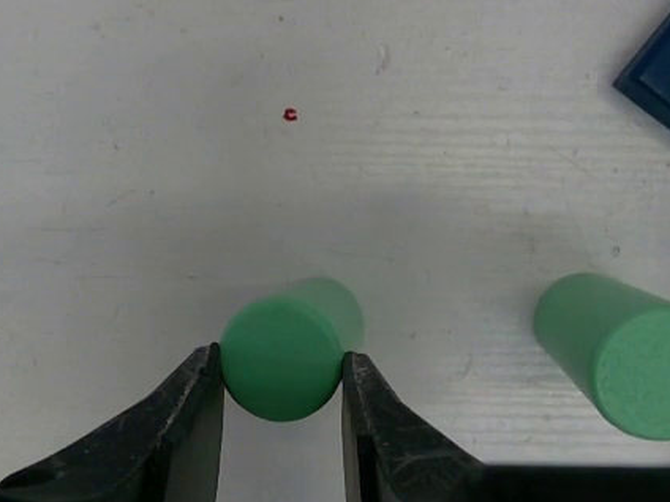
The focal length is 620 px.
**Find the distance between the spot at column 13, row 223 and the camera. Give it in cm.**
about 20.7 centimetres

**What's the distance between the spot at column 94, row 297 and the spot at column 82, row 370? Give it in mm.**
about 26 millimetres

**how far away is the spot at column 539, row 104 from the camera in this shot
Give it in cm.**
about 18.7 centimetres

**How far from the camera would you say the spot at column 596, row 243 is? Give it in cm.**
about 18.8 centimetres

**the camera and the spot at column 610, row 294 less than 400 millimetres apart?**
yes

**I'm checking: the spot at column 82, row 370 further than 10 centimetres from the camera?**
yes

